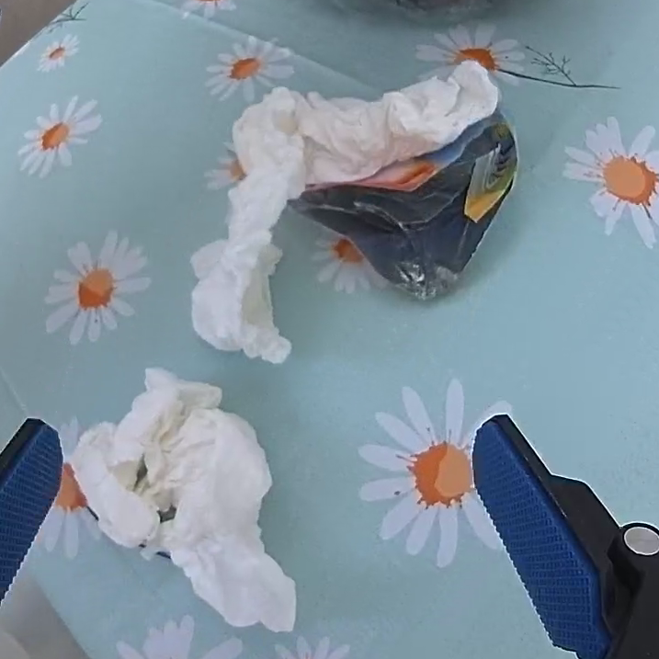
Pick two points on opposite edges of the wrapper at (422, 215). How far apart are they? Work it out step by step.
Physical size ≈ 5.2 cm
Endpoints: (400, 164), (452, 286)
Size in the image = √((452 - 400)² + (286 - 164)²) = 133 px
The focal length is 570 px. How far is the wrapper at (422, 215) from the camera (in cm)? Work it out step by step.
Distance from the camera = focal length · physical size / size in the image = 570 · 5.2 / 133 = 22.3 cm
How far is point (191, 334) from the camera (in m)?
0.247
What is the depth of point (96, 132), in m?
0.335
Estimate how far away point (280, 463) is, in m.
0.208
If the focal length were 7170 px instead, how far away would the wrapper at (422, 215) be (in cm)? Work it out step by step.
Distance from the camera = focal length · physical size / size in the image = 7170 · 5.2 / 133 = 280.3 cm
